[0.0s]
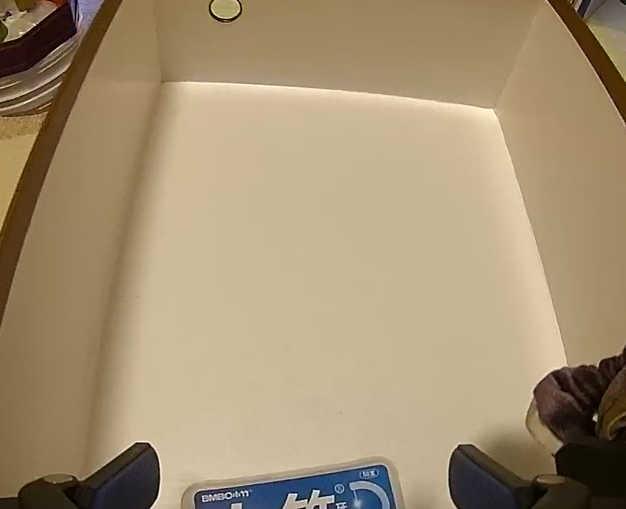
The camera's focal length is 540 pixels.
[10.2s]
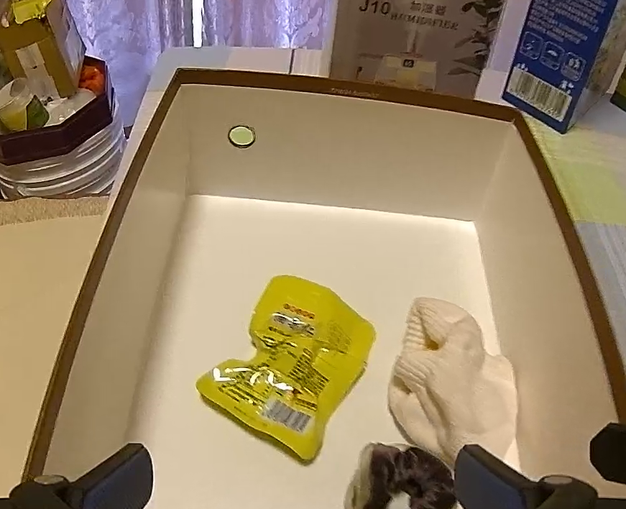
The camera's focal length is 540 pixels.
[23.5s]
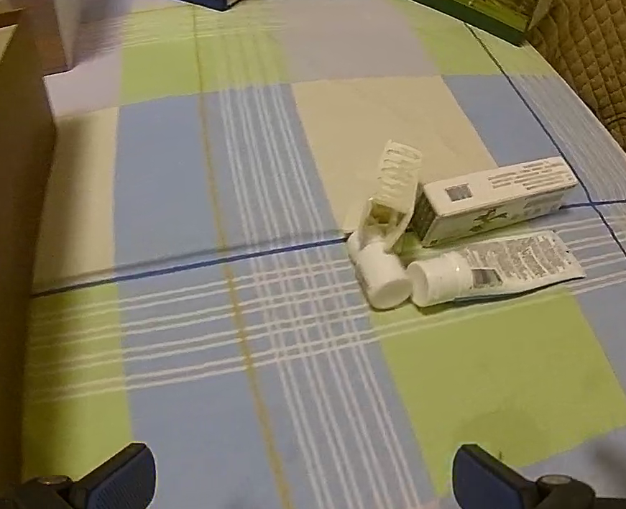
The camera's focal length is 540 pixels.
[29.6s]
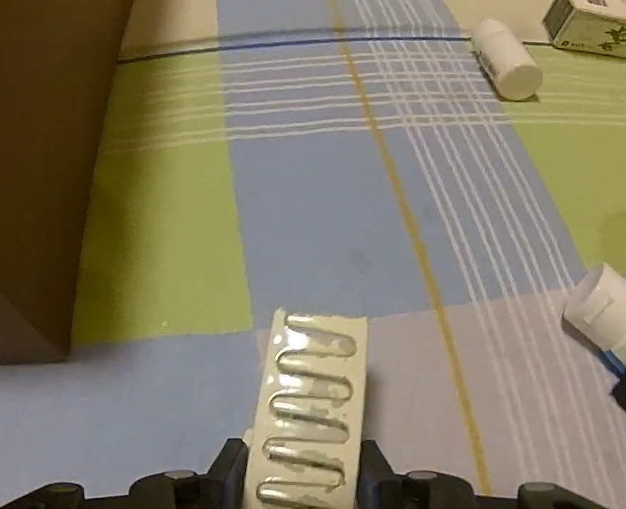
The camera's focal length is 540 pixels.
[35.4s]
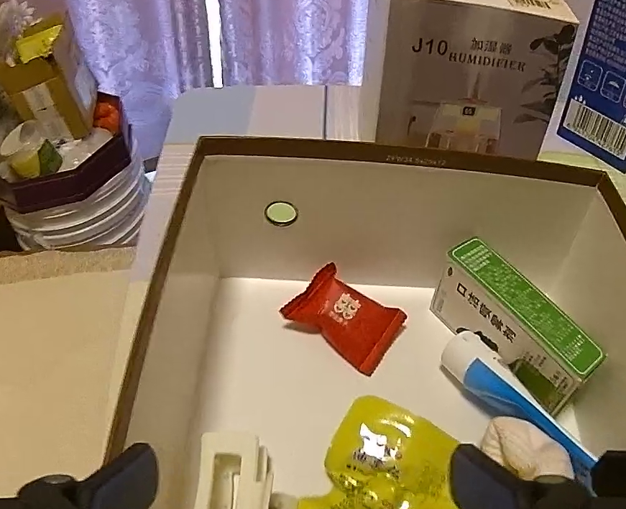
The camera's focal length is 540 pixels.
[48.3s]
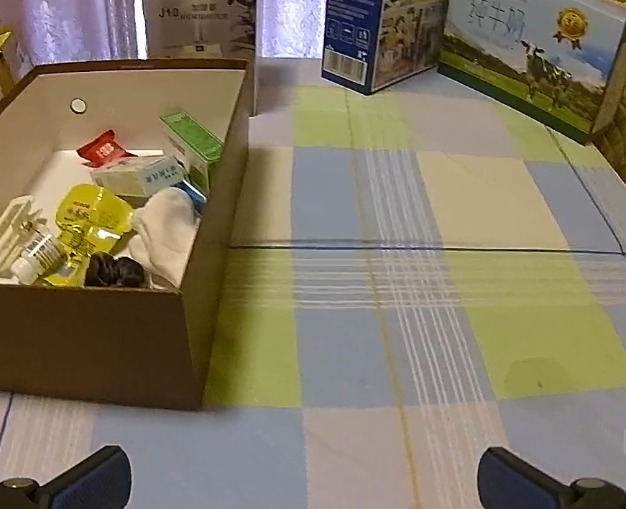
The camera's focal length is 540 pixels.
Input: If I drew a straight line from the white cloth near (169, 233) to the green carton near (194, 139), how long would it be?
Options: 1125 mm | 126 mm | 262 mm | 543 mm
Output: 126 mm
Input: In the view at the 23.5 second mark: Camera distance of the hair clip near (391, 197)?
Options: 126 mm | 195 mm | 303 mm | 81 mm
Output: 303 mm
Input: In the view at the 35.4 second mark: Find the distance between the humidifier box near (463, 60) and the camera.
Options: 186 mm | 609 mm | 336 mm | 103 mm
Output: 336 mm
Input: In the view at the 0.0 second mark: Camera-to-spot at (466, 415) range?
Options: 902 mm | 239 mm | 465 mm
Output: 239 mm
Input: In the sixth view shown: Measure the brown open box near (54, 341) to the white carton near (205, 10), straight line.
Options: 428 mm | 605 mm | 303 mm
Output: 428 mm
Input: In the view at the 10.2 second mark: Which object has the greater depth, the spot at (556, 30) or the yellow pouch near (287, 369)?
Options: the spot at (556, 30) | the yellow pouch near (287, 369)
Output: the spot at (556, 30)
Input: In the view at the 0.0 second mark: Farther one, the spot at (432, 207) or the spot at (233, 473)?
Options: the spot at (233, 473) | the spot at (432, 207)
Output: the spot at (432, 207)
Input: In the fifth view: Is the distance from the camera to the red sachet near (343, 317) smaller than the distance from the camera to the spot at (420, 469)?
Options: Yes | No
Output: No
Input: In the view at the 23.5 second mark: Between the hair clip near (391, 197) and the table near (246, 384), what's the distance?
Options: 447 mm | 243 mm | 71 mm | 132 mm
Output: 132 mm
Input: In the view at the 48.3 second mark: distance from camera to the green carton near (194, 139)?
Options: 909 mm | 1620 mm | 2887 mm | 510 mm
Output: 510 mm
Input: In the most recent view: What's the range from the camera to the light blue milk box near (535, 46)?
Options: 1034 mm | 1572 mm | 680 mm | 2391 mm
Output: 680 mm
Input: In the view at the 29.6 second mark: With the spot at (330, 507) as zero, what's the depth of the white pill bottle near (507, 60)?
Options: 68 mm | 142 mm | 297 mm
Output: 142 mm
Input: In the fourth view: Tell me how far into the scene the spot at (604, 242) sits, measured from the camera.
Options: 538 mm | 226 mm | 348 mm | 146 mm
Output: 226 mm
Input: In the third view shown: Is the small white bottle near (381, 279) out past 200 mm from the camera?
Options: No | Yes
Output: Yes
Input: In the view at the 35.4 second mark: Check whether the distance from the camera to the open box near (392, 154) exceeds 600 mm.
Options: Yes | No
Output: No
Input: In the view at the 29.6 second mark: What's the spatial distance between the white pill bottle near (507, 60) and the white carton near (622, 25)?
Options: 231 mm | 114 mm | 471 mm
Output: 114 mm
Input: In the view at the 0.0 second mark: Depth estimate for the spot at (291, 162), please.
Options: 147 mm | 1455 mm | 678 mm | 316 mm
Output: 316 mm
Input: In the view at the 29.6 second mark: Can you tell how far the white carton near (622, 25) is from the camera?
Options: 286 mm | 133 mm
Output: 286 mm
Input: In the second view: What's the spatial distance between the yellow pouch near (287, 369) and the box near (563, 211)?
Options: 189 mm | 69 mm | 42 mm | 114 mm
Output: 189 mm
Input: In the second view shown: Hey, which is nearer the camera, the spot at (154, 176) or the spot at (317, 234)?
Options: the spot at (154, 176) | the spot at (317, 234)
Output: the spot at (154, 176)
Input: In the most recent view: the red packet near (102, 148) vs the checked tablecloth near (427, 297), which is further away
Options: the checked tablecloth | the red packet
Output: the red packet
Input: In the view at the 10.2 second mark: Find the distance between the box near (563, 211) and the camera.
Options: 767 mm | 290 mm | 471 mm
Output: 290 mm
